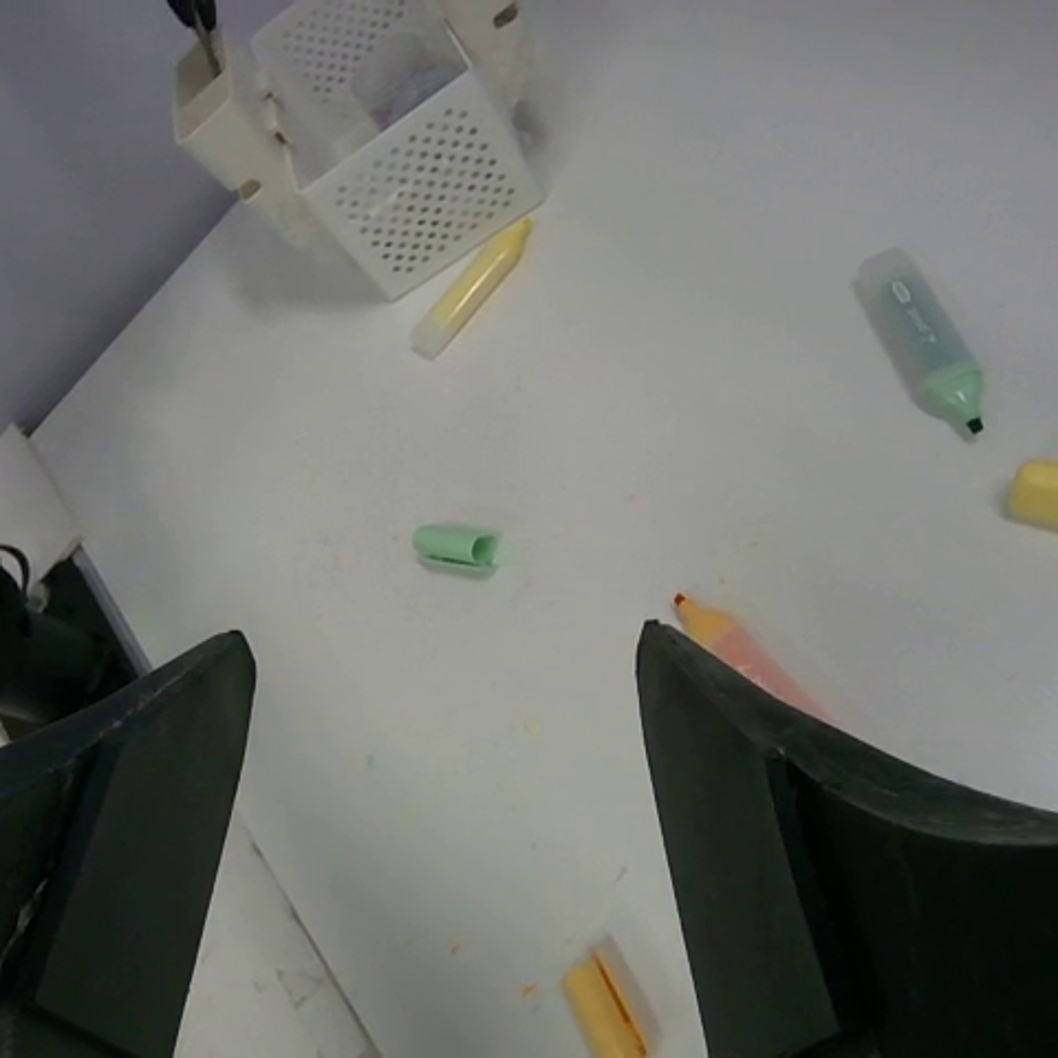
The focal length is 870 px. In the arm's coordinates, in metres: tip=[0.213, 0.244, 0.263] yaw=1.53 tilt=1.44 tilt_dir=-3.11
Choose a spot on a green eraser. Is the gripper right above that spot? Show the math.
Green eraser: at (448, 545)
Going straight down, the gripper lands at: (752, 878)
Error right in the picture ≈ -0.118 m
Error up in the picture ≈ 0.166 m
Picture right, in the arm's axes = (cos(yaw), sin(yaw)) = (cos(1.53), sin(1.53)) = (0.041, 0.999)
Picture up, in the arm's axes = (-sin(yaw), cos(yaw)) = (-0.999, 0.041)
Move = error right × picture right + error up × picture up = -0.118 × (0.041, 0.999) + 0.166 × (-0.999, 0.041) = (-0.171, -0.111) m
New position = tip + move = (0.213, 0.244) + (-0.171, -0.111) = (0.042, 0.133) m
Length of the move = √((-0.171)² + (-0.111)²) = 0.204 m
Lined up (within 0.02 m)? 0.204 ≥ 0.02, so no
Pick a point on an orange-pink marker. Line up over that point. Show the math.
Orange-pink marker: at (717, 629)
Going straight down, the gripper lands at: (752, 878)
Error right in the picture ≈ 0.005 m (measured parallel to the ground, though from here the point appears left of the landing spot)
Error up in the picture ≈ 0.096 m
Picture right, in the arm's axes = (cos(yaw), sin(yaw)) = (cos(1.53), sin(1.53)) = (0.041, 0.999)
Picture up, in the arm's axes = (-sin(yaw), cos(yaw)) = (-0.999, 0.041)
Move = error right × picture right + error up × picture up = 0.005 × (0.041, 0.999) + 0.096 × (-0.999, 0.041) = (-0.096, 0.009) m
New position = tip + move = (0.213, 0.244) + (-0.096, 0.009) = (0.117, 0.253) m
Length of the move = √((-0.096)² + 0.009²) = 0.096 m
Lined up already (within 0.02 m)? 0.096 ≥ 0.02, so no
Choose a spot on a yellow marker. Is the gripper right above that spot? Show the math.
Yellow marker: at (501, 252)
Going straight down, the gripper lands at: (752, 878)
Error right in the picture ≈ -0.081 m
Error up in the picture ≈ 0.359 m
Picture right, in the arm's axes = (cos(yaw), sin(yaw)) = (cos(1.53), sin(1.53)) = (0.041, 0.999)
Picture up, in the arm's axes = (-sin(yaw), cos(yaw)) = (-0.999, 0.041)
Move = error right × picture right + error up × picture up = -0.081 × (0.041, 0.999) + 0.359 × (-0.999, 0.041) = (-0.362, -0.066) m
New position = tip + move = (0.213, 0.244) + (-0.362, -0.066) = (-0.149, 0.178) m
Length of the move = √((-0.362)² + (-0.066)²) = 0.368 m
Lined up (within 0.02 m)? 0.368 ≥ 0.02, so no
